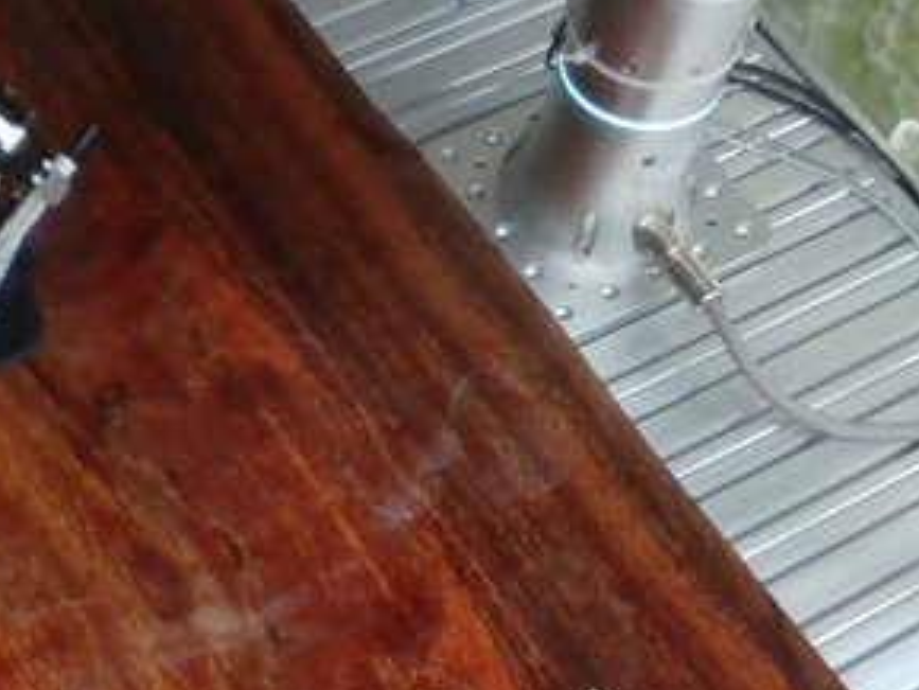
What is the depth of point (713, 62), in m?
1.025
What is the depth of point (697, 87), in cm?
104.5
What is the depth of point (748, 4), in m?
0.988
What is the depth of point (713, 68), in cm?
103.2
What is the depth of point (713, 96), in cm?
107.5
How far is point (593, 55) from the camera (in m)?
1.050
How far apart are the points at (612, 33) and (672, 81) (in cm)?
5.6
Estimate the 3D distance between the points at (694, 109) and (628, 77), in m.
0.064
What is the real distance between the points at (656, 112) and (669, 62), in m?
0.051
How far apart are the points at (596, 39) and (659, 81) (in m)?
0.054
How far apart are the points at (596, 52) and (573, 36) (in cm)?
3.2
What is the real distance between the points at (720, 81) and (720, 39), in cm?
5.8
